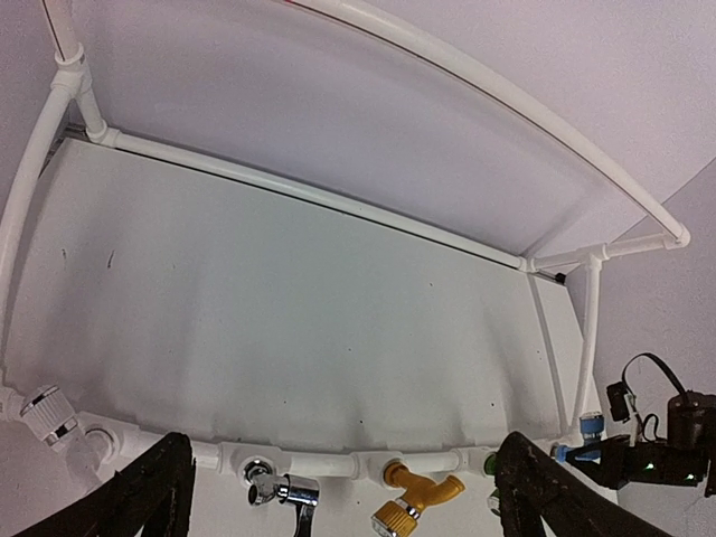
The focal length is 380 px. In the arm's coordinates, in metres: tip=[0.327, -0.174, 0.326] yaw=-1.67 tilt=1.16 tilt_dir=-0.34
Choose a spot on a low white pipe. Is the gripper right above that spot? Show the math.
Low white pipe: at (382, 25)
Spot straight below the gripper: (193, 482)
Gap right in the picture ≈ 0.012 m
Gap up in the picture ≈ 0.274 m
Picture right, in the arm's axes = (cos(yaw), sin(yaw)) = (cos(-1.67), sin(-1.67)) = (-0.099, -0.995)
Picture up, in the arm's axes = (-sin(yaw), cos(yaw)) = (0.995, -0.099)
Move = gap right × picture right + gap up × picture up = 0.012 × (-0.099, -0.995) + 0.274 × (0.995, -0.099) = (0.271, -0.039) m
New position = tip + move = (0.327, -0.174) + (0.271, -0.039) = (0.598, -0.213) m
Length of the move = √(0.271² + (-0.039)²) = 0.274 m
Lined up (within 0.02 m)? 0.274 ≥ 0.02, so no
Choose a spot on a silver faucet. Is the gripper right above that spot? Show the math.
Silver faucet: at (297, 491)
Spot straight below the gripper: (193, 482)
Gap right in the picture ≈ 0.078 m
Gap up in the picture ≈ 0.001 m
Picture right, in the arm's axes = (cos(yaw), sin(yaw)) = (cos(-1.67), sin(-1.67)) = (-0.099, -0.995)
Picture up, in the arm's axes = (-sin(yaw), cos(yaw)) = (0.995, -0.099)
Move = gap right × picture right + gap up × picture up = 0.078 × (-0.099, -0.995) + 0.001 × (0.995, -0.099) = (-0.007, -0.078) m
New position = tip + move = (0.327, -0.174) + (-0.007, -0.078) = (0.320, -0.252) m
Length of the move = √((-0.007)² + (-0.078)²) = 0.078 m
Lined up (within 0.02 m)? 0.078 ≥ 0.02, so no
